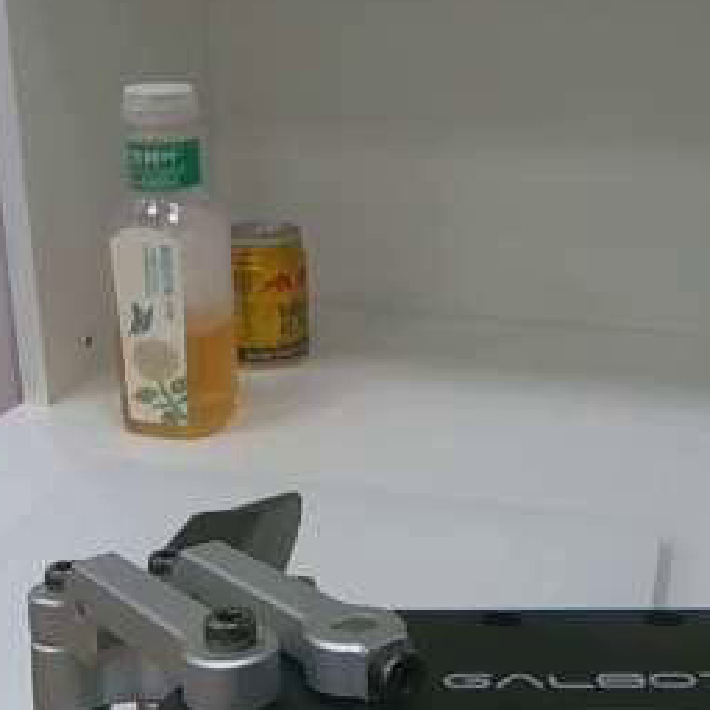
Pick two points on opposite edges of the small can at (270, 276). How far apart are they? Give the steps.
Actual span ~ 9.5 cm
Edges: (268, 222), (274, 361)
Apparent span = sqrt((274 - 268)**2 + (361 - 222)**2) = 139 px
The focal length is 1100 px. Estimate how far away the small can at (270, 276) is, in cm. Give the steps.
Depth = focal length * actual span / apparent span = 1100 * 9.5 / 139 = 75.2 cm
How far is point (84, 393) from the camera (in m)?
0.710
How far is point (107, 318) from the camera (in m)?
0.748
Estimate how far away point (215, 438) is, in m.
0.649
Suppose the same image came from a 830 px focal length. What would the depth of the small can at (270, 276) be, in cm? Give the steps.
Depth = focal length * actual span / apparent span = 830 * 9.5 / 139 = 56.7 cm
